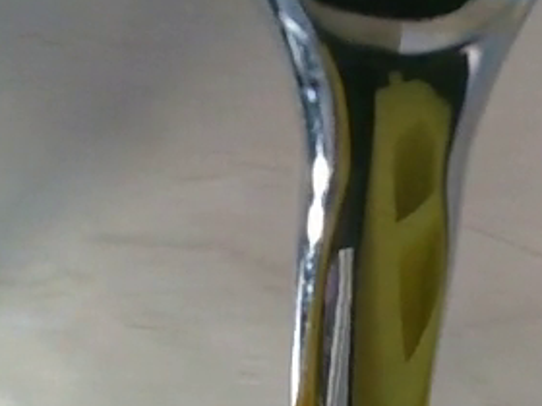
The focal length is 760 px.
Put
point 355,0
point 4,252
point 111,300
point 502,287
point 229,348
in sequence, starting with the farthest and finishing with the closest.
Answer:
point 4,252
point 111,300
point 229,348
point 502,287
point 355,0

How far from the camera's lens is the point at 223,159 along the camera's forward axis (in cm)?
30.4

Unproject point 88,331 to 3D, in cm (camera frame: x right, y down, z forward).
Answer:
(-7.8, 5.5, 33.7)

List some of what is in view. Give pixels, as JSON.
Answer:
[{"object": "chrome ratchet", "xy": [335, 188]}]

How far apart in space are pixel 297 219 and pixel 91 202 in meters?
0.098

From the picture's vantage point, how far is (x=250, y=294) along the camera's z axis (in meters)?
0.300

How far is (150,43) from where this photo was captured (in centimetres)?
31.9

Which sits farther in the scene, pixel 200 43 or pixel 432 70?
pixel 200 43

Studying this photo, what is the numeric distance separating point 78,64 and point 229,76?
0.251ft

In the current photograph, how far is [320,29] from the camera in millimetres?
59

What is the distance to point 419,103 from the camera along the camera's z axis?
2.40 inches

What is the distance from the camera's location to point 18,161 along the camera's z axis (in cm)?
35.3

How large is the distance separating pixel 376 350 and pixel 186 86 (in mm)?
254

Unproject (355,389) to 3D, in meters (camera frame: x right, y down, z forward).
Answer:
(0.008, 0.017, 0.069)

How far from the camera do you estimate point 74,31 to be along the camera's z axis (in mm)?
337

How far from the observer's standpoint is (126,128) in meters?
0.325
